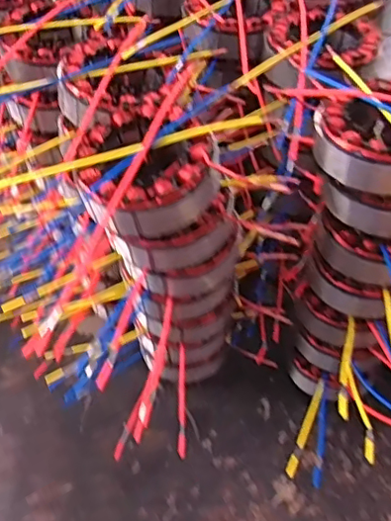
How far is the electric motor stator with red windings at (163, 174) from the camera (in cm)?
35.2
